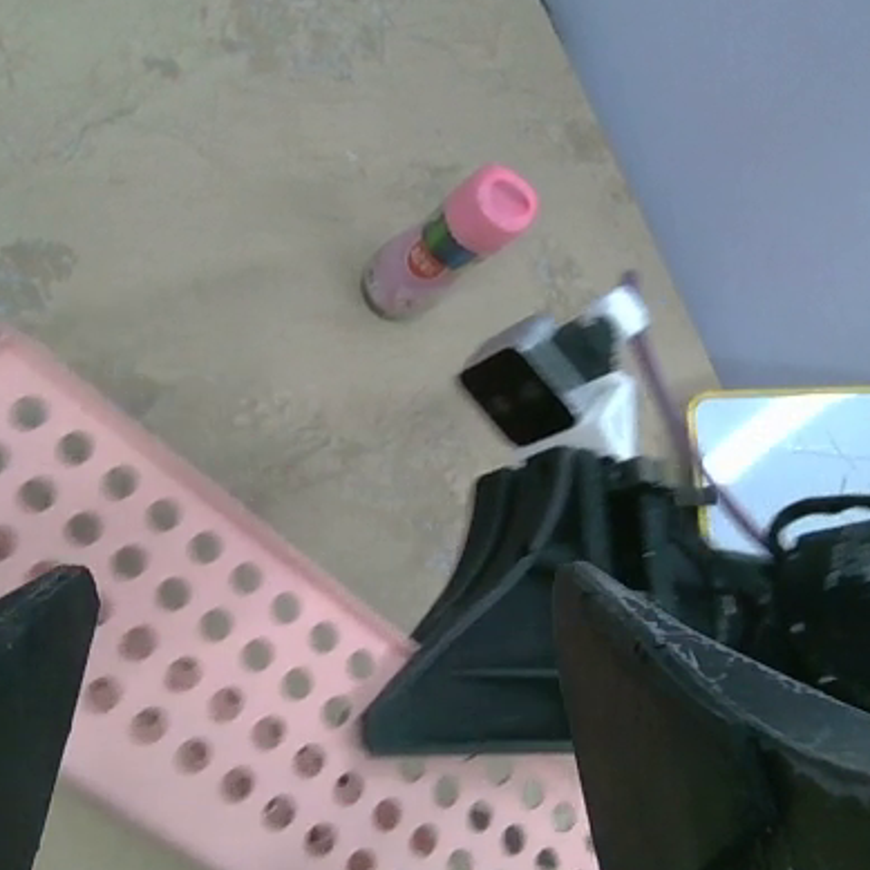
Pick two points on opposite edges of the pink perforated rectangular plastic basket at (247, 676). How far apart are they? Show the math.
True size ≈ 8.0 cm
Opposite edges: (168, 842), (338, 587)
Size in pixels = √((338 - 168)² + (842 - 587)²) = 306 px
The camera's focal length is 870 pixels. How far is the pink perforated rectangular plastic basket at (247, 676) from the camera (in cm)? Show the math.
Depth = focal length · true size / size in pixels = 870 · 8.0 / 306 = 22.7 cm
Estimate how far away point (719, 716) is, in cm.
8.2
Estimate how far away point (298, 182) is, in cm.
56.6
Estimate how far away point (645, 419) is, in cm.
67.7
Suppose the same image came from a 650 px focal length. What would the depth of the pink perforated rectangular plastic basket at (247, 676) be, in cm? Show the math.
Depth = focal length · true size / size in pixels = 650 · 8.0 / 306 = 17.0 cm
